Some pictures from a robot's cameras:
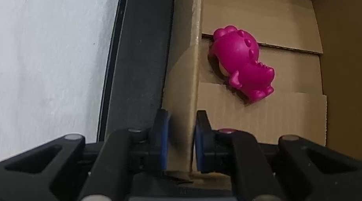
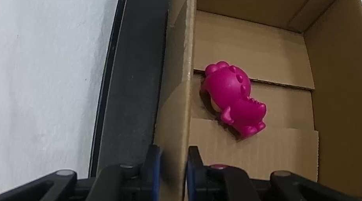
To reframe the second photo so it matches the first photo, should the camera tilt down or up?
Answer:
down
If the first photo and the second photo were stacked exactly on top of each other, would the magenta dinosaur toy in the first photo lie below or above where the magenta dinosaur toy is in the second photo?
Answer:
above
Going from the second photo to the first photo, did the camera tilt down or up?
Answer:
down
